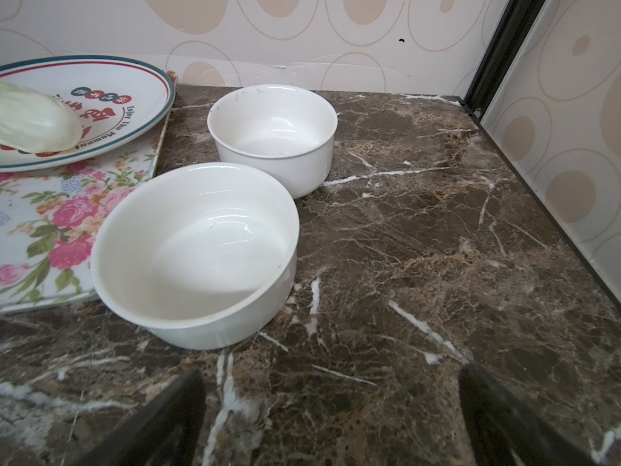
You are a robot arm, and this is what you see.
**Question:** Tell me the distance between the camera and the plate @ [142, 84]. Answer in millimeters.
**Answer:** 313 mm

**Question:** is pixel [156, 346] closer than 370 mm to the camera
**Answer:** yes

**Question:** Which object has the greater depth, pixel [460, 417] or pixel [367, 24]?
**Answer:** pixel [367, 24]

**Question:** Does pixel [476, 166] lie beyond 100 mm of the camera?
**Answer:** yes

